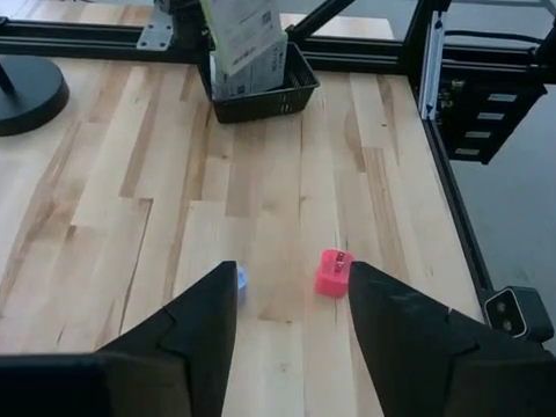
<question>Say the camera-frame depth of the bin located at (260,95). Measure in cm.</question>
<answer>50</answer>
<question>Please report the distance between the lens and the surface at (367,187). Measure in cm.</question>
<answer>47</answer>
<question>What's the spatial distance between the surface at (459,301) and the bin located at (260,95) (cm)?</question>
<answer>34</answer>
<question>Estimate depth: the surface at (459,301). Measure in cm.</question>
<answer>40</answer>
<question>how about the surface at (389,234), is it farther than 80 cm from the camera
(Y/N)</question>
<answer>N.</answer>
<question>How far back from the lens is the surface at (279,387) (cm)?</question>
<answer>33</answer>
